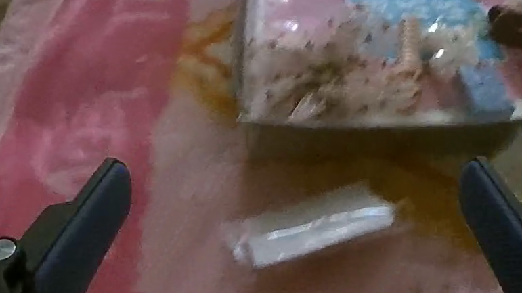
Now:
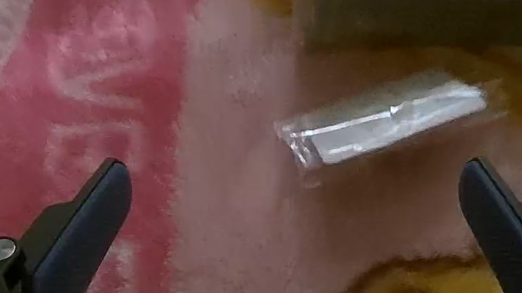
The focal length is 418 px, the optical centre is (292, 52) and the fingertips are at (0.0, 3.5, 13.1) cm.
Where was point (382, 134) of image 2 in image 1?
[302, 244]
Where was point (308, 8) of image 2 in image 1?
[249, 133]
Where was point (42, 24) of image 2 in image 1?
[26, 118]
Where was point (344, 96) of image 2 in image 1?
[279, 205]
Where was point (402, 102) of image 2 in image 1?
[323, 217]
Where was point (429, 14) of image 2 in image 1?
[356, 138]
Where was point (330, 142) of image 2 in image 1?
[261, 247]
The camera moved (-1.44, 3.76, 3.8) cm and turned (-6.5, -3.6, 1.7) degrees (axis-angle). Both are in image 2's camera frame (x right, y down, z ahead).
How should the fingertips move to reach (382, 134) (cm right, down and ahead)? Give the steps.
Same point in image 1: (302, 244)
Lens distortion: too large to triangulate
Depth by eye ≈ 15.0 cm
Right of the camera = (x − centre x) × depth / focal length = (382 − 292) × 15.0 / 418 = 3.2 cm
Down from the camera = (y − centre y) × depth / focal length = (134 − 52) × 15.0 / 418 = 2.9 cm
Offset = (right, down, depth) − fingertips = (3.2, 2.9, 15.0) − (0.0, 3.5, 13.1) = (3.2, -0.6, 1.9) cm
Between the fingers? no
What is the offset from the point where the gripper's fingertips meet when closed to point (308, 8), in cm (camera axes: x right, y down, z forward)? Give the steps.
Same point in image 1: (249, 133)
Lens distortion: small
Corrected for the turn = (249, 133) rotated by (6.5, 3.6, -1.7) degrees = (278, 85)
Parallax in y = 85 − 8 = 77 px
Pixels from centre = 85 − 52 = 33 px
Depth = (focal length × move down − pixels from centre × move ahead) / parallax = (418 × 3.76 − 33 × 3.8) / 77 = (1571.68 − 125.4) / 77 = 1446.28 / 77 = 18.8 cm
Right of the camera = (x − centre x) × depth / focal length = (308 − 292) × 18.8 / 418 = 0.7 cm
Down from the camera = (y − centre y) × depth / focal length = (8 − 52) × 18.8 / 418 = -2.0 cm
Offset = (right, down, depth) − fingertips = (0.7, -2.0, 18.8) − (0.0, 3.5, 13.1) = (0.7, -5.5, 5.7) cm
Between the fingers? no
